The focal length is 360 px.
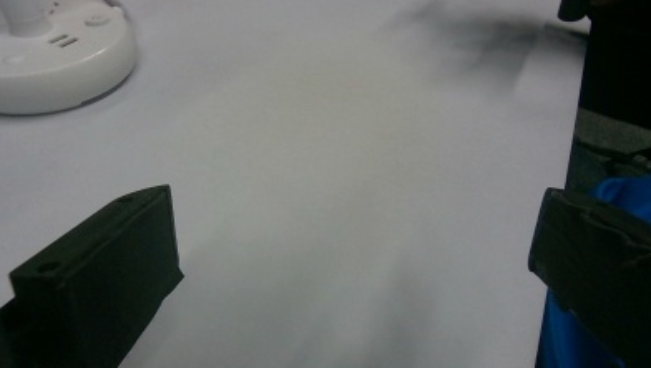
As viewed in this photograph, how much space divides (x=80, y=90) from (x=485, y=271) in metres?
0.261

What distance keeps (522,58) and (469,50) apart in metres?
0.049

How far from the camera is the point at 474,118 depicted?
0.877ft

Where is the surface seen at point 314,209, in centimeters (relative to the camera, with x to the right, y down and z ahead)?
(-0.6, 1.4, 19.6)

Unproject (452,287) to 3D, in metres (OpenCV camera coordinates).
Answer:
(0.061, 0.050, 0.172)

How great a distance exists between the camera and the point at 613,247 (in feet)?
0.220

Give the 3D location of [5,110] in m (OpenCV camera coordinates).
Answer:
(-0.193, -0.045, 0.212)

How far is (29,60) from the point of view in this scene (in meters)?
0.213

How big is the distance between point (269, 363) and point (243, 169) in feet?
0.356

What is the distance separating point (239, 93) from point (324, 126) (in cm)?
6.9

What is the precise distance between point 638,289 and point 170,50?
0.320 m

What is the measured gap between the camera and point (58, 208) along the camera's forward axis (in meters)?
0.180

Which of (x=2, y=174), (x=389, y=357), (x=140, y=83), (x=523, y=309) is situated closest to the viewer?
(x=389, y=357)

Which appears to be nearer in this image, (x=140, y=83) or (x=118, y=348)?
(x=118, y=348)

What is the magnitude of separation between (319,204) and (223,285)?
2.62 inches

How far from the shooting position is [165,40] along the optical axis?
303 mm

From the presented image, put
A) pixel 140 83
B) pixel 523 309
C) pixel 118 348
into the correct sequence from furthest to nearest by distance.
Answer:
pixel 140 83 > pixel 523 309 > pixel 118 348

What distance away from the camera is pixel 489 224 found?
0.659 feet

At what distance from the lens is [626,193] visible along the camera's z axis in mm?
280

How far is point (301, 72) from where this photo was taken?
0.289 m

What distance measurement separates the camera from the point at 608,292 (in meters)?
0.068

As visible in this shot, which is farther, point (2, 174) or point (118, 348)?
point (2, 174)

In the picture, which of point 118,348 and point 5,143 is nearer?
point 118,348
